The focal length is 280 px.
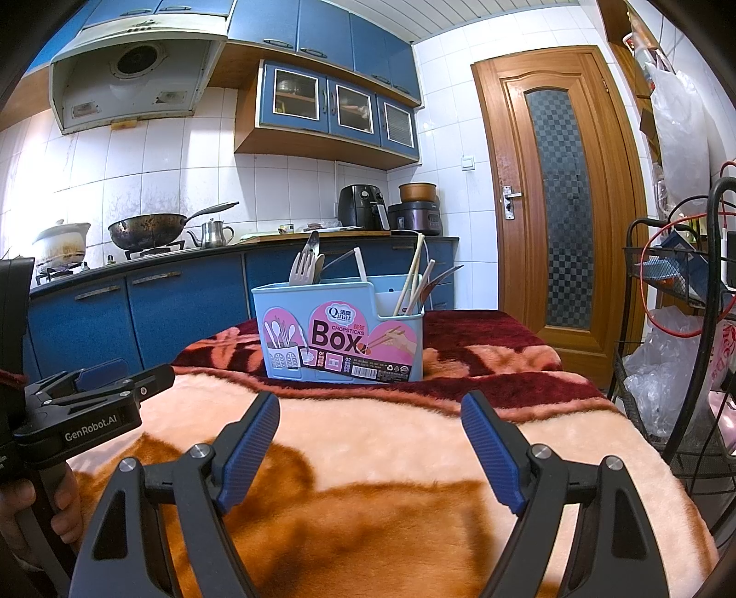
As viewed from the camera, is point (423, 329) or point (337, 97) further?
point (337, 97)

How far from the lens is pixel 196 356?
397 millimetres

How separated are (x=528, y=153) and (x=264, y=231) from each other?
1423 mm

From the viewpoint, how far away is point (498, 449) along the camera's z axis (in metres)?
0.074

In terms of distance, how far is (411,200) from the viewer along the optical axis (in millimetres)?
1521

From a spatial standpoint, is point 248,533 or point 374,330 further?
point 374,330

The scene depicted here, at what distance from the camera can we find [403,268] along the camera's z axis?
1.329 m

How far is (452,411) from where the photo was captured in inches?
8.95

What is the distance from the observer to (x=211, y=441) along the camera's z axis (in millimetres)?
195

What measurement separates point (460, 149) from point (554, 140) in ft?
1.969

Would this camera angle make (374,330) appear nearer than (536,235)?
Yes

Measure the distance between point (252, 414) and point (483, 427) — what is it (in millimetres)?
81

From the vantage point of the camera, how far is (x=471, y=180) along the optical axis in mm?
1433

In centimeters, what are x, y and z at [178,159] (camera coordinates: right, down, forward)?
(-89.6, -75.0, 94.2)

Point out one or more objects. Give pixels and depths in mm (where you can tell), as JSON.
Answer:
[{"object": "white fork", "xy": [301, 269], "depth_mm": 296}, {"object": "chopsticks", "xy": [411, 275]}, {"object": "light blue utensil box", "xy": [340, 331], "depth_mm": 289}, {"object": "black wire rack", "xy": [698, 364]}, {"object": "wok", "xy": [147, 229], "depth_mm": 675}, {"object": "wooden door", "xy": [560, 193], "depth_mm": 1052}]

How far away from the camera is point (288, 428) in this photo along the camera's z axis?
0.216m

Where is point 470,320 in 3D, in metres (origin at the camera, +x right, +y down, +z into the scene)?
(0.189, 0.002, 0.503)

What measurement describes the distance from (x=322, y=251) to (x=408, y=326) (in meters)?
0.786
